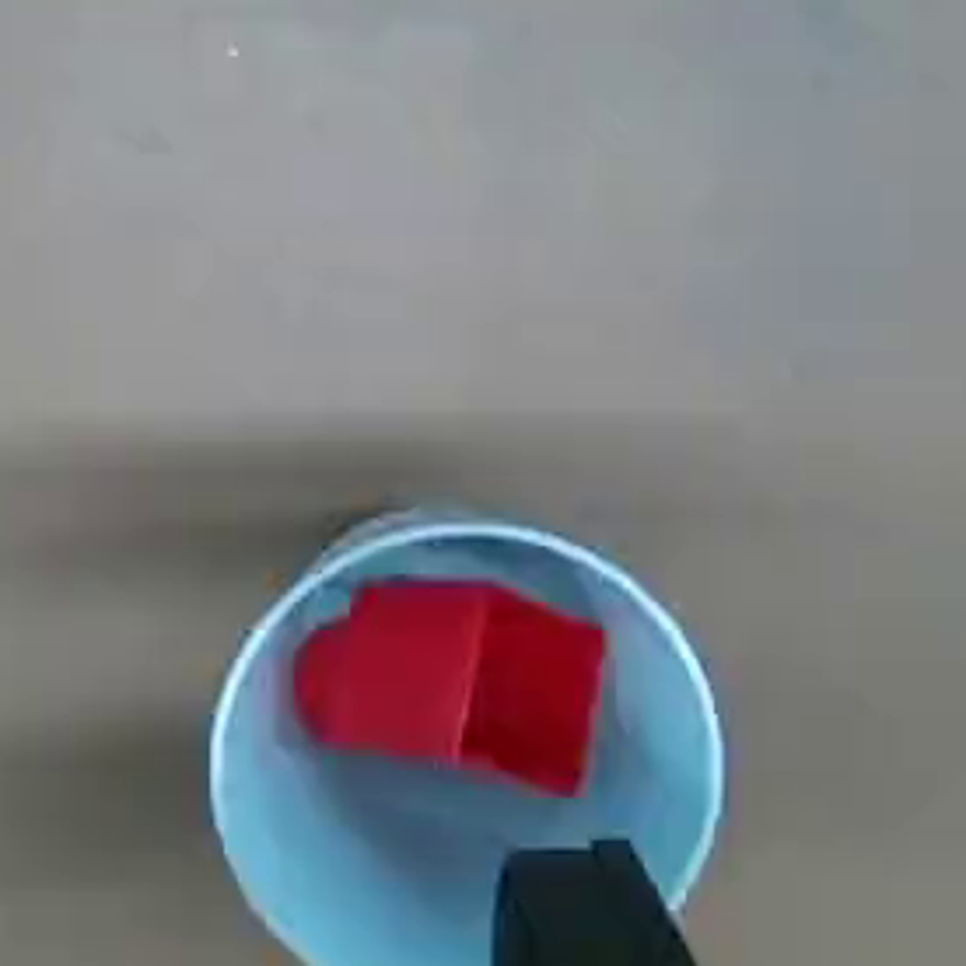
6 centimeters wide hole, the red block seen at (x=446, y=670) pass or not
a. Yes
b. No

a

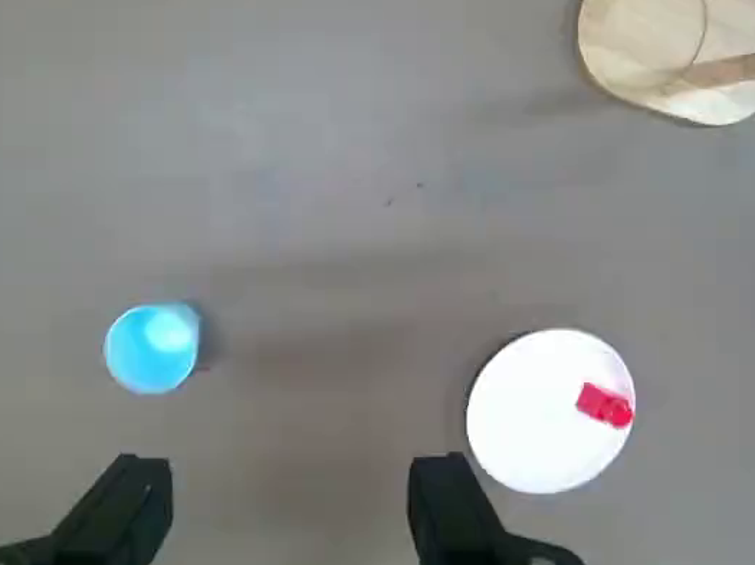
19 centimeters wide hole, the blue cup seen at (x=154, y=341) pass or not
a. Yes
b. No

a

